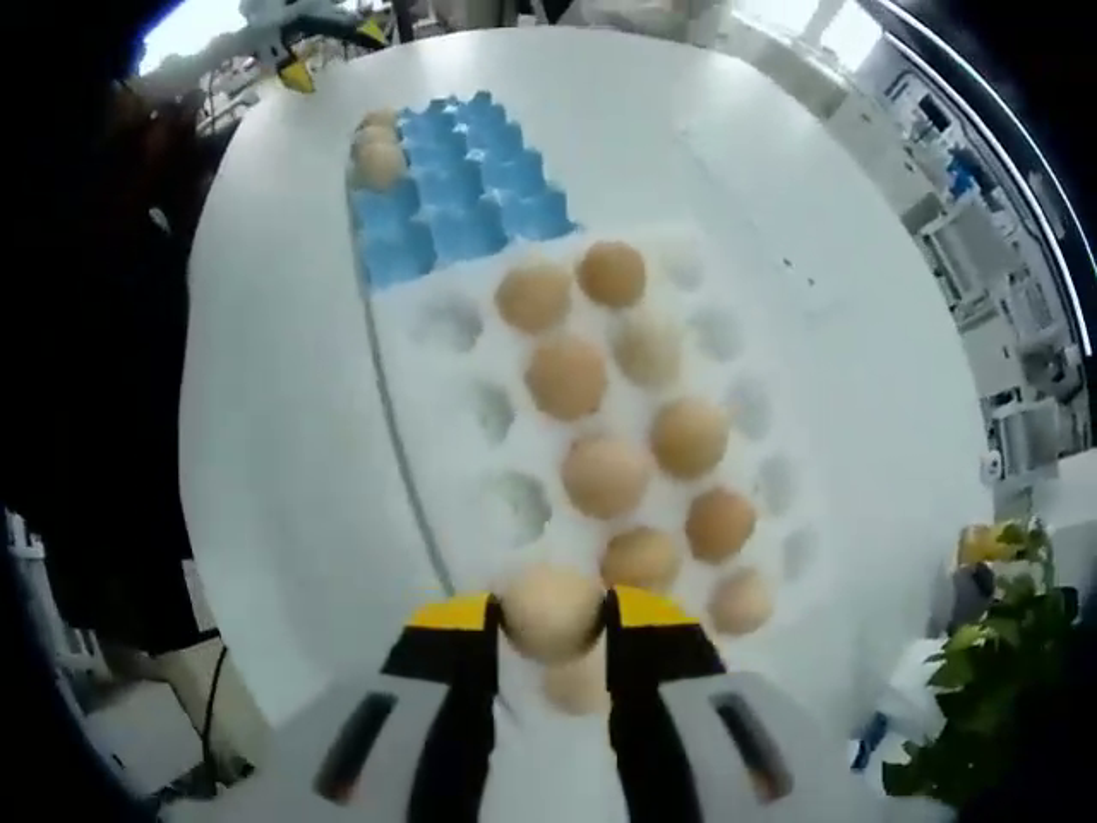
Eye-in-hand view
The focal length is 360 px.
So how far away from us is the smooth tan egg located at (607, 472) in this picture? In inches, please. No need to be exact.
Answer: Approximately 7in.
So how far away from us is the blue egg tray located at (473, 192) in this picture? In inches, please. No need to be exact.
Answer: Approximately 8in.
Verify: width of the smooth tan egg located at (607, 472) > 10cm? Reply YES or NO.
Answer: NO
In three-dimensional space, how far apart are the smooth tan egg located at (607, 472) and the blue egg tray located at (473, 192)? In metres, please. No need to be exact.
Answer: Best guess: 0.21m.
